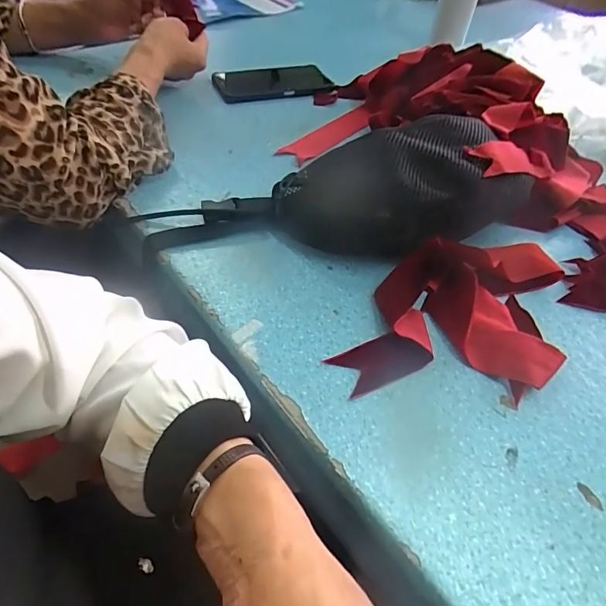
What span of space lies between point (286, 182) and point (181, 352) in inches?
9.15

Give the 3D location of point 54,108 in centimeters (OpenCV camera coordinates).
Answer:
(-20.4, -15.9, 35.3)

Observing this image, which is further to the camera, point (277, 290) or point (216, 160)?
point (216, 160)

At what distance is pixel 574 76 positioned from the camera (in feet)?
2.25

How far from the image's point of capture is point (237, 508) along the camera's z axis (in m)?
0.18

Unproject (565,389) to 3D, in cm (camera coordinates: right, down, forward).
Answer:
(20.4, 6.8, 33.5)

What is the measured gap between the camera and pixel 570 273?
415 mm

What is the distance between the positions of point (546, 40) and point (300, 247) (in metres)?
0.63

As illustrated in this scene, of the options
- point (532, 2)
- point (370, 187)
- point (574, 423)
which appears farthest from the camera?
point (532, 2)

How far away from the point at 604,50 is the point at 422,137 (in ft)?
2.15

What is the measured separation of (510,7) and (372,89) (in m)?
0.76

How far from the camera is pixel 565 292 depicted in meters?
0.40

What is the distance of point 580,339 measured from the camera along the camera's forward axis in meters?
0.37

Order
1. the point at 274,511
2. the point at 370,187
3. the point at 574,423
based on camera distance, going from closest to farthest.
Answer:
the point at 274,511
the point at 574,423
the point at 370,187

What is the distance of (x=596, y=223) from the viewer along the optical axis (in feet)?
1.56

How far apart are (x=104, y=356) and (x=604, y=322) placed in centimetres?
41.0

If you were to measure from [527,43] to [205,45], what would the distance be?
1.706ft

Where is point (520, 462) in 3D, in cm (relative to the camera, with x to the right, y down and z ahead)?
(15.0, 11.0, 29.6)

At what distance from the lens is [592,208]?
18.64 inches

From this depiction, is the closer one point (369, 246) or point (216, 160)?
point (369, 246)

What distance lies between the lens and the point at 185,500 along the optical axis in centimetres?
19.5

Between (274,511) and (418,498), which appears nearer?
(274,511)

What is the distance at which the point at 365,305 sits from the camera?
1.219ft
